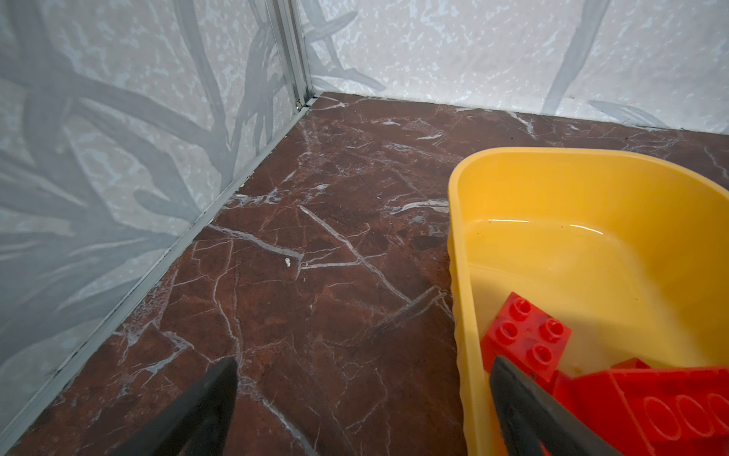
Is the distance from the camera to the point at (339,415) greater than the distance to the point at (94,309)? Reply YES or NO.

NO

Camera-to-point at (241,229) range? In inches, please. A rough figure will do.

10

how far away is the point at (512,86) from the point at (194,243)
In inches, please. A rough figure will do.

17

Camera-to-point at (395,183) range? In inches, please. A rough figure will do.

11

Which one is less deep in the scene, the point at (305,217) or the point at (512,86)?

point at (305,217)

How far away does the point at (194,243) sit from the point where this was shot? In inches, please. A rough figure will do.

9

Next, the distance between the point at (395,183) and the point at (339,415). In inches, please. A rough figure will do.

8

